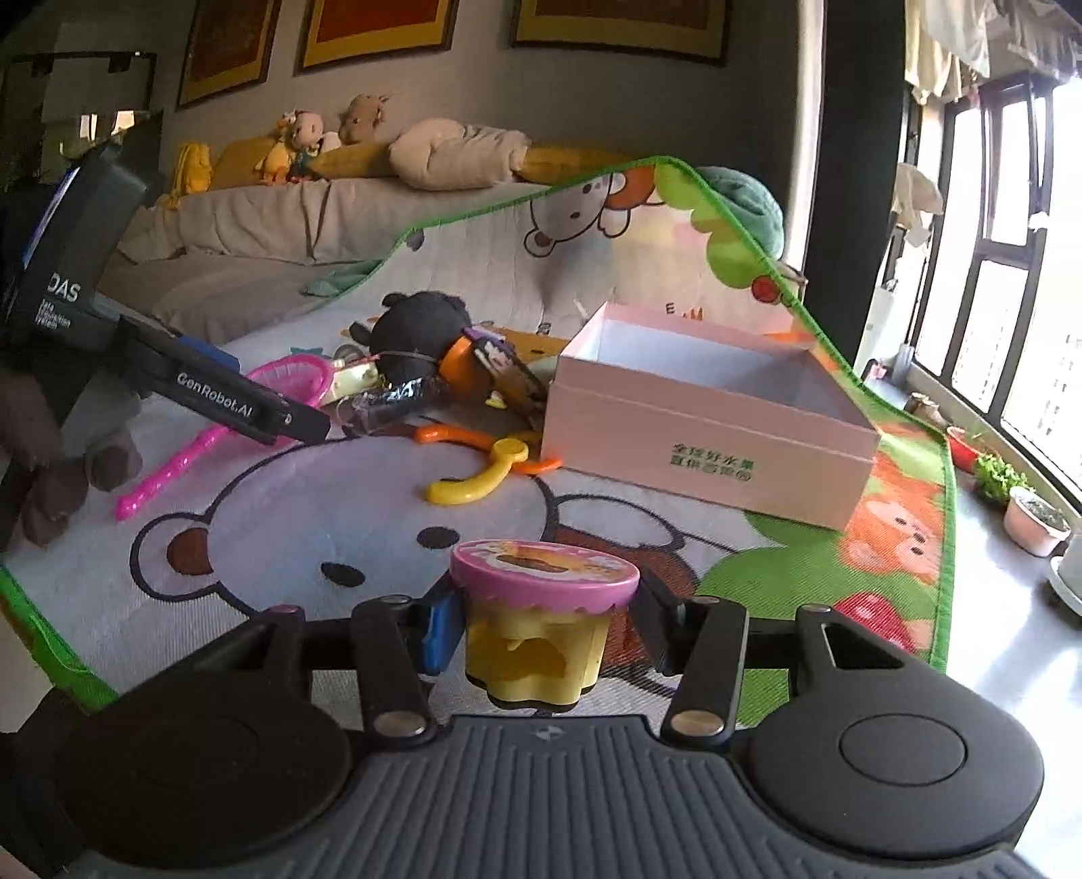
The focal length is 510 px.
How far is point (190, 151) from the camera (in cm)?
148.3
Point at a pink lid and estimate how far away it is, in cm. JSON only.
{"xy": [558, 578], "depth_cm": 10.6}
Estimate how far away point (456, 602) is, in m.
0.107
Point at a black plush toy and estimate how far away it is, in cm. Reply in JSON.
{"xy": [426, 322], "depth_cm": 35.8}
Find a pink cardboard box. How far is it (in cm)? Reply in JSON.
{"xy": [715, 413], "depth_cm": 27.0}
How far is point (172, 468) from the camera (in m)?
0.231
